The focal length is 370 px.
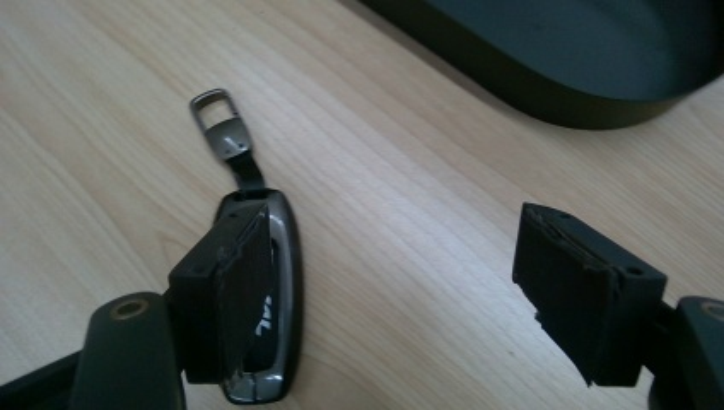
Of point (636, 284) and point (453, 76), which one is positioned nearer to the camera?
point (636, 284)

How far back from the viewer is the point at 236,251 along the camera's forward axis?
75 millimetres

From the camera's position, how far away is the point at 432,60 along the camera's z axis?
0.203 m

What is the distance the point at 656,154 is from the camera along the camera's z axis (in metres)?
0.188

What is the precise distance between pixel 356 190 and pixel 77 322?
14.1 centimetres

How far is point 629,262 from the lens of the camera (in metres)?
0.068

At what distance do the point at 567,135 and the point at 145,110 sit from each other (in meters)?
0.222

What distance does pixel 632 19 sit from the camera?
0.682ft

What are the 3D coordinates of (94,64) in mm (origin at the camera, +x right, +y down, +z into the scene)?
(-148, -78, 204)

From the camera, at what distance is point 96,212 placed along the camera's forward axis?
7.13 inches

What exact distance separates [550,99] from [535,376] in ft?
0.418

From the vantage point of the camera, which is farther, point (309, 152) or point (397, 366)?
point (309, 152)

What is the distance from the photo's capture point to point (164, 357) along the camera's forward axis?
5.4cm

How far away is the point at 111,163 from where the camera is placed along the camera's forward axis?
0.188 meters

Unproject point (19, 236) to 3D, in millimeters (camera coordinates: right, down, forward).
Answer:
(-165, 16, 178)

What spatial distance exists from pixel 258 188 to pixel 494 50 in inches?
4.99

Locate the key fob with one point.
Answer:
(272,299)

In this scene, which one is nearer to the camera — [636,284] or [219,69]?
[636,284]
